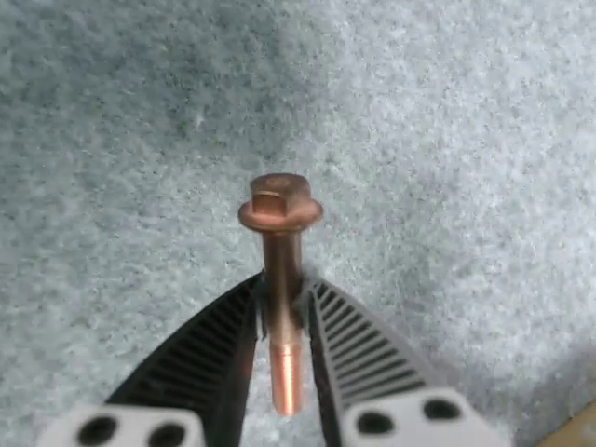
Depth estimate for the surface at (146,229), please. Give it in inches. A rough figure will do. 7 in
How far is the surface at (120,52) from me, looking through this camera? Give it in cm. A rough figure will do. 17 cm
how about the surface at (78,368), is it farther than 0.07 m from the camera Yes
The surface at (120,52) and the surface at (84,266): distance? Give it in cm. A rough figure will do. 8 cm
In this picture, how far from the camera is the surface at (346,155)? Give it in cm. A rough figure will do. 20 cm
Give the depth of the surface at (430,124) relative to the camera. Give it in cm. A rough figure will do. 21 cm
